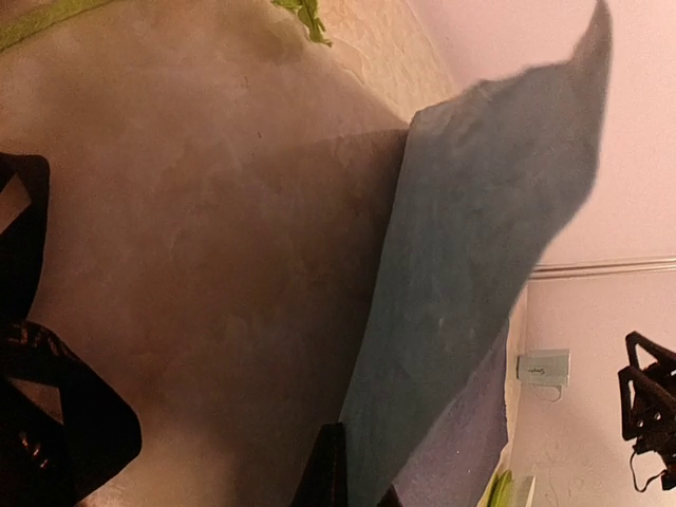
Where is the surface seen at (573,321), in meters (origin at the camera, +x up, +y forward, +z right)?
(-0.171, 0.810, 0.594)

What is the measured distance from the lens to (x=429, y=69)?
1.258 feet

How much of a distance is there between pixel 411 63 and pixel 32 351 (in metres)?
0.377

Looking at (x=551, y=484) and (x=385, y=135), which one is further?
(x=551, y=484)

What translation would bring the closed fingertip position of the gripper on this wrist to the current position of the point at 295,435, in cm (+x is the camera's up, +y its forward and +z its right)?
(-4.1, 7.9, -2.3)

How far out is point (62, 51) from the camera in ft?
0.300

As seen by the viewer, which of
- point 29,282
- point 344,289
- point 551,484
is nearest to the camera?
point 29,282

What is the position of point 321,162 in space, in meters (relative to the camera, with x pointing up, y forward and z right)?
(0.052, 0.207, -0.010)

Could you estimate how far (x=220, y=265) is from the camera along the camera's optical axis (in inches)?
5.80

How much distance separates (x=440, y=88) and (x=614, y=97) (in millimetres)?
279

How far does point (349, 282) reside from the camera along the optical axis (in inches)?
8.70

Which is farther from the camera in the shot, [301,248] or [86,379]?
[301,248]

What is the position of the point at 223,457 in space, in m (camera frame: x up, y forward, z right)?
(-0.086, 0.137, -0.049)

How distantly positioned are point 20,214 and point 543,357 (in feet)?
2.633

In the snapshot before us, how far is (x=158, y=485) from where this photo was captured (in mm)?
111

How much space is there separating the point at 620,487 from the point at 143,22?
3.339 ft

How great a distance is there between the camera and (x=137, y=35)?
116 millimetres

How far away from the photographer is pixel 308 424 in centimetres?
18.2

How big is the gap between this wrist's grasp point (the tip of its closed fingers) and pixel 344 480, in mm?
24

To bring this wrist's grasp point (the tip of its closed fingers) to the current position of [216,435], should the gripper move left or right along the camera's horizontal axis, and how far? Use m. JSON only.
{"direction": "left", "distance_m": 0.052}

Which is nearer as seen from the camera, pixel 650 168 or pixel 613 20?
pixel 613 20

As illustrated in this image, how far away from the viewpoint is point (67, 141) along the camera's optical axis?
96 millimetres

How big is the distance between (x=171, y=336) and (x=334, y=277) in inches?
4.09

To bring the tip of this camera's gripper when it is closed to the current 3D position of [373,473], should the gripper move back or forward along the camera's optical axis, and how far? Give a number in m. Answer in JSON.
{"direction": "back", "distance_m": 0.026}

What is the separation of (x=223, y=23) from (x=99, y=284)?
0.435ft

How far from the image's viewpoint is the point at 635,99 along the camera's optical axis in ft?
1.288

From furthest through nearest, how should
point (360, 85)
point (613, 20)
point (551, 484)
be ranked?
point (551, 484), point (613, 20), point (360, 85)
